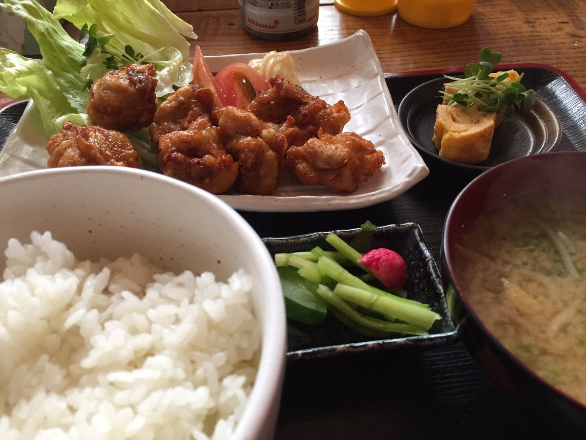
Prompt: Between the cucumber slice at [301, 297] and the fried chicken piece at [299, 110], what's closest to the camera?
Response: The cucumber slice is closest.

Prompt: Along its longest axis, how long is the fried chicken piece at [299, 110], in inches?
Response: Best guess, 2.4in.

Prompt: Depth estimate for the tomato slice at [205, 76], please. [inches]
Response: The depth is 17.5in.

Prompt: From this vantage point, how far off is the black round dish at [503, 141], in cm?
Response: Around 41.0cm.

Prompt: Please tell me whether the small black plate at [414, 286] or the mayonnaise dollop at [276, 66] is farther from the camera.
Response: I'd go with the mayonnaise dollop.

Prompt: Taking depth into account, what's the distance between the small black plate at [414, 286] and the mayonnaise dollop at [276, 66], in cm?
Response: roughly 20.7cm

